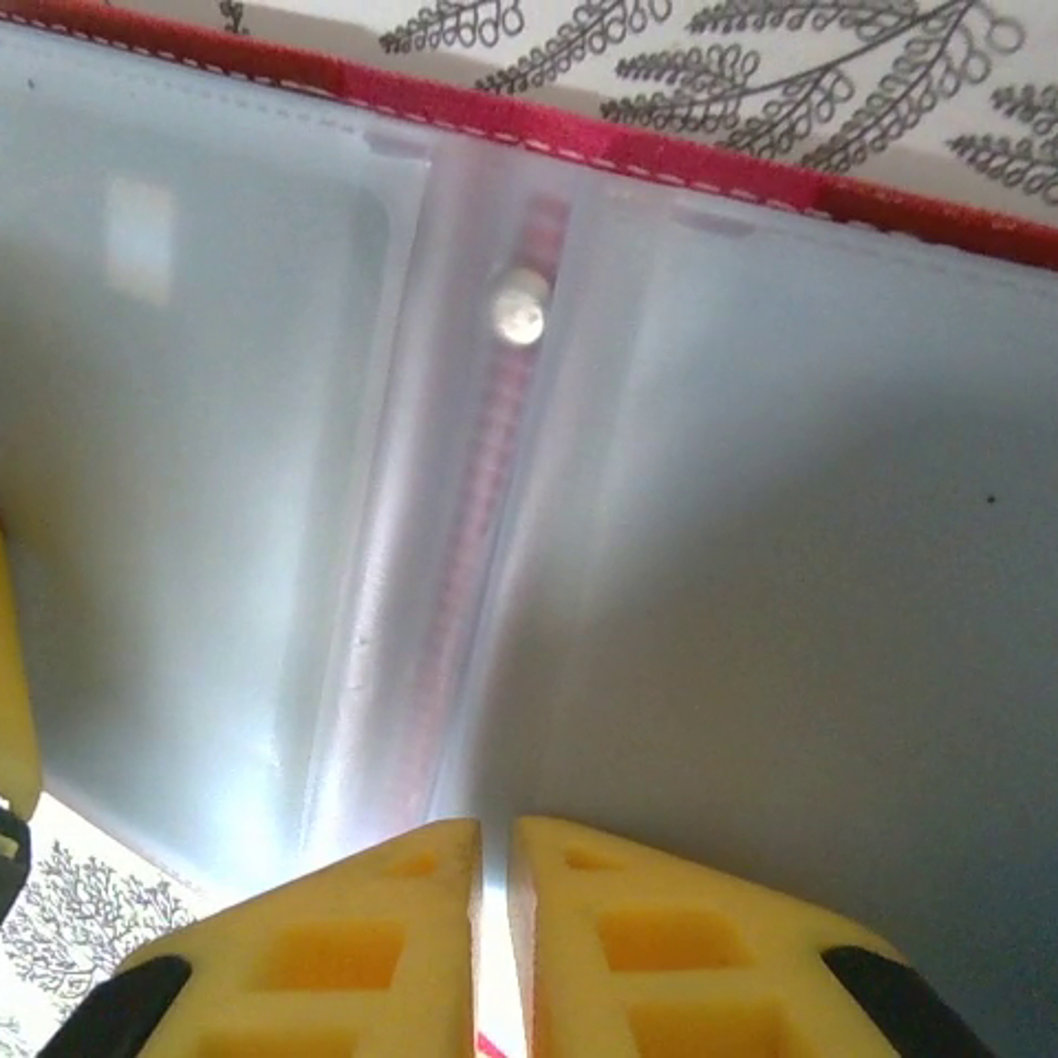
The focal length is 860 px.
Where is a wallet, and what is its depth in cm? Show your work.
Pixel: (446, 450)
Endpoints: (485, 833), (629, 129)
Apparent size = sqrt((629 - 485)^2 + (833 - 129)^2) = 719 px
Real size: about 7.3 cm
Distance from the camera = focal length * real size / apparent size = 860 * 7.3 / 719 = 8.7 cm
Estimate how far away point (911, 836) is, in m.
0.08
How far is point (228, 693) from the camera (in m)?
0.11
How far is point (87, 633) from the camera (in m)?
0.12
